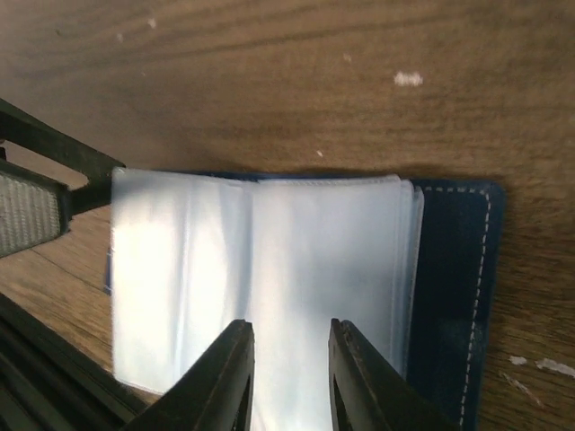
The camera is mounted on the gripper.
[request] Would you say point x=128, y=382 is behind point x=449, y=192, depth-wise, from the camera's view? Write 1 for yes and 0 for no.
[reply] 1
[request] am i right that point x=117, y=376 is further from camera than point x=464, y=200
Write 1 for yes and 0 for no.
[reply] 1
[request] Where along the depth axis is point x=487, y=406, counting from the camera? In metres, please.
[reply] That's 0.096 m.
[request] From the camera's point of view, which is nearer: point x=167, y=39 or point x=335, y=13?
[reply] point x=335, y=13
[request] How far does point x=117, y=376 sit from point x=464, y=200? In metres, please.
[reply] Close to 0.173 m.
